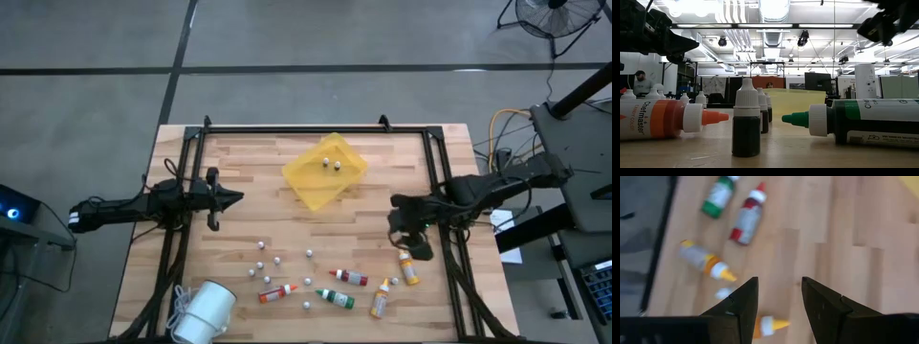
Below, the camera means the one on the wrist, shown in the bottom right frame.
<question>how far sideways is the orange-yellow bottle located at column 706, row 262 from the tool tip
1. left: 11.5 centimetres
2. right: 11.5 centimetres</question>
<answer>1</answer>
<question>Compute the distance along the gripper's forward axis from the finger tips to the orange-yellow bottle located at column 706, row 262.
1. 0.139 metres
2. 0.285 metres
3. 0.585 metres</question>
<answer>1</answer>
